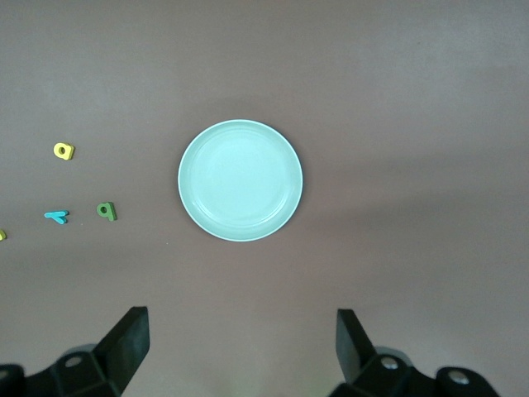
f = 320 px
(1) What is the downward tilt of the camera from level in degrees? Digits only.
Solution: 76
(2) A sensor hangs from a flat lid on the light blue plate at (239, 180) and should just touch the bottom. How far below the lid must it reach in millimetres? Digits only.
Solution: 19
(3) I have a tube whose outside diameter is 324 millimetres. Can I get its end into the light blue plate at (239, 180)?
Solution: No.
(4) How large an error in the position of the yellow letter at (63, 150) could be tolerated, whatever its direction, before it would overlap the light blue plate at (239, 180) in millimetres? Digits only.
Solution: 172
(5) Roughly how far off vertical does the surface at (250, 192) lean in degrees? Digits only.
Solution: 89
